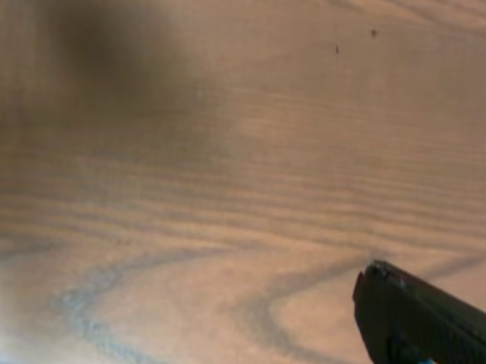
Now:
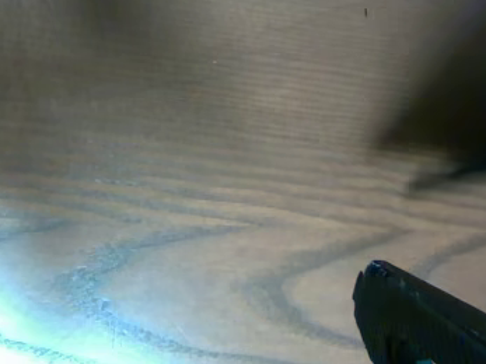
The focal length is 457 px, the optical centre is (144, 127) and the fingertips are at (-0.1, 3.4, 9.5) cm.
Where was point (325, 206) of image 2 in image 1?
[307, 229]
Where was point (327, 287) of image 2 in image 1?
[312, 309]
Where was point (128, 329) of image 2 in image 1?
[118, 351]
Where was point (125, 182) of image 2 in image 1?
[115, 205]
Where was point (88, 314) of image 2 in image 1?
[80, 335]
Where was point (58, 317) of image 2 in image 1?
[49, 338]
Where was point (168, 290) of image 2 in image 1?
[158, 312]
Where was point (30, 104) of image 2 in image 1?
[25, 130]
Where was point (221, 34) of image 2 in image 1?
[205, 68]
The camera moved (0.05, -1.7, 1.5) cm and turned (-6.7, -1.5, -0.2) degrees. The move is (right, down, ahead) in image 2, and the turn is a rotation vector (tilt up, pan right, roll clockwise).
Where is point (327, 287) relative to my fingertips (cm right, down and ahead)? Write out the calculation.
In image 1: (312, 309)
Lens distortion: small
With the camera's turn undone = (312, 309) rotated by (6.7, 1.5, 0.2) degrees = (318, 252)
Parallax in y = 252 - 287 = -35 px
Pixels from centre = 252 - 127 = 125 px
Depth = (focal length * move down - pixels from centre * move ahead) / parallax = (457 * (-1.7) - 125 * 1.5) / (-35) = (-776.9 - 187.5) / (-35) = -964.4 / (-35) = 27.6 cm
Right of the camera ≈ 11.2 cm
Down from the camera ≈ 9.8 cm
From the fingertips = (right, down, depth) - fingertips = (11.2, 9.8, 27.6) - (-0.1, 3.4, 9.5) = (11.3, 6.4, 18.1) cm
Is that point where the fingertips would close? no
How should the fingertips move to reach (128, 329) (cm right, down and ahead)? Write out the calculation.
In image 1: (118, 351)
Lens distortion: small
With the camera's turn undone = (118, 351) rotated by (6.7, 1.5, 0.2) degrees = (130, 288)
Parallax in y = 288 - 329 = -41 px
Pixels from centre = 288 - 127 = 161 px
Depth = (focal length * move down - pixels from centre * move ahead) / parallax = (457 * (-1.7) - 161 * 1.5) / (-41) = (-776.9 - 241.5) / (-41) = -1018.4 / (-41) = 24.8 cm
Right of the camera = (x - centre x) * depth / focal length = (128 - 144) * 24.8 / 457 = -0.9 cm
Down from the camera = (y - centre y) * depth / focal length = (329 - 127) * 24.8 / 457 = 11.0 cm
From the fingertips = (right, down, depth) - fingertips = (-0.9, 11.0, 24.8) - (-0.1, 3.4, 9.5) = (-0.8, 7.6, 15.3) cm
Is that point where the fingertips would close? no
